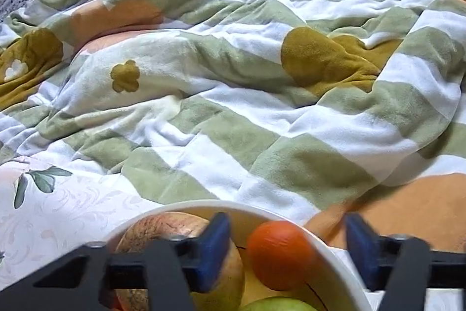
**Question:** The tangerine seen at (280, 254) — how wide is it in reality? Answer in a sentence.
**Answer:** The real width of the tangerine seen at (280, 254) is roughly 3.4 centimeters.

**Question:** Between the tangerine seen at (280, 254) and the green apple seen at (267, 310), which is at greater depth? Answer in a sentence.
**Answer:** Between the tangerine seen at (280, 254) and the green apple seen at (267, 310), the object deeper in the scene is the tangerine.

